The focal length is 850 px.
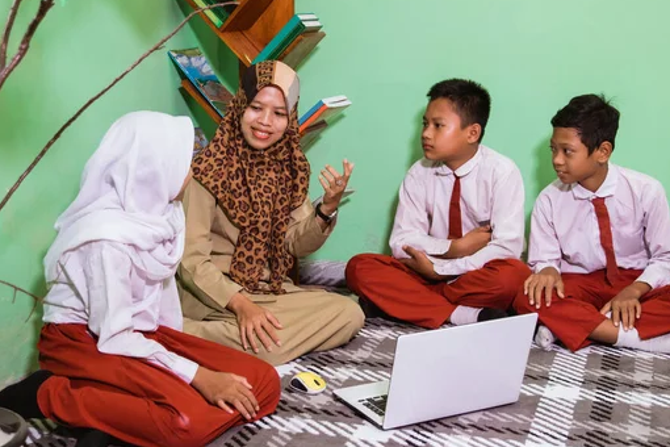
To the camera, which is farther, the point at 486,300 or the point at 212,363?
the point at 486,300

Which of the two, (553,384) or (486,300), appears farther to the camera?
(486,300)

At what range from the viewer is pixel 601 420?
6.49ft

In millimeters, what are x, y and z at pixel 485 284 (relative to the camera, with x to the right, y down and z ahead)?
(461, 187, 2619)

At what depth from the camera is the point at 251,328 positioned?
2.24 meters

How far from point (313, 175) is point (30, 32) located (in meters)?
2.12

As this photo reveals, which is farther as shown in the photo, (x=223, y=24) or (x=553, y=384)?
(x=223, y=24)

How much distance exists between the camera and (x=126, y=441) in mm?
1739

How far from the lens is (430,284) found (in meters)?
2.79

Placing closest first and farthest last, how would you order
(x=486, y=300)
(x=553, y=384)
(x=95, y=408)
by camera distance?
(x=95, y=408), (x=553, y=384), (x=486, y=300)

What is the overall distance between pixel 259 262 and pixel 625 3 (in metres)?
1.52

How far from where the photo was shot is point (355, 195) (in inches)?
125

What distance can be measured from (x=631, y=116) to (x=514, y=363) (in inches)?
51.7

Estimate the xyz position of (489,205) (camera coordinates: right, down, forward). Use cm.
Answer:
(50, -6, 279)

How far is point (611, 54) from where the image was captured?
2.89 meters

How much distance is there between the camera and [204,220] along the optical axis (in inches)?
93.1

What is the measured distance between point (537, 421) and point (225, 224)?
1.02 metres

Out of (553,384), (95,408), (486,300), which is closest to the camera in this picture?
(95,408)

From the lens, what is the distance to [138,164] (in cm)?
182

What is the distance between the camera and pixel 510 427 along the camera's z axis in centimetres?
191

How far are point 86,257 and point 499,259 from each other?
53.6 inches

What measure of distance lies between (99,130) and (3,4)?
0.51 m

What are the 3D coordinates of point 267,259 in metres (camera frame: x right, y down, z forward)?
(-0.20, 0.11, 2.51)
